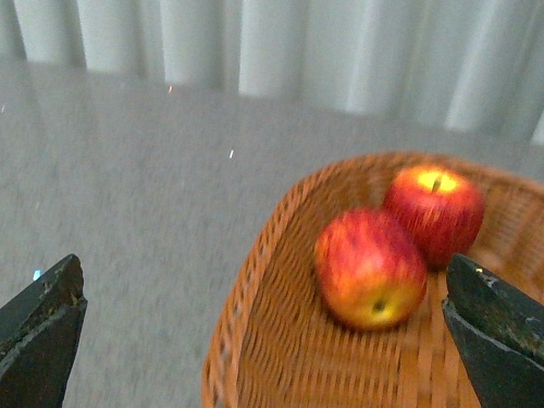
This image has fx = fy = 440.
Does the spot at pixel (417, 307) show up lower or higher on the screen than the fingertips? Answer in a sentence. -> In the picture, the spot at pixel (417, 307) appears lower than the fingertips.
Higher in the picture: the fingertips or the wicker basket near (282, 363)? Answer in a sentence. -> In the picture, the fingertips appear higher than the wicker basket near (282, 363).
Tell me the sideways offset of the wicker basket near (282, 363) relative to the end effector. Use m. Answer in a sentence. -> The lateral move that lines the hand up with the wicker basket near (282, 363) is 0.031 m right.
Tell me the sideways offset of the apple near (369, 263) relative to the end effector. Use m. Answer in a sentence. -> The lateral move that lines the hand up with the apple near (369, 263) is 0.081 m right.
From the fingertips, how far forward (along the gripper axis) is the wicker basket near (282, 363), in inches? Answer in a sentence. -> The fingertips would draw even with the wicker basket near (282, 363) after a forward move of 3.7 in.
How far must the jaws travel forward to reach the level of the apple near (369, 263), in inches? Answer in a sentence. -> For the fingertips to be even with the apple near (369, 263), the arm must advance 4.6 in.
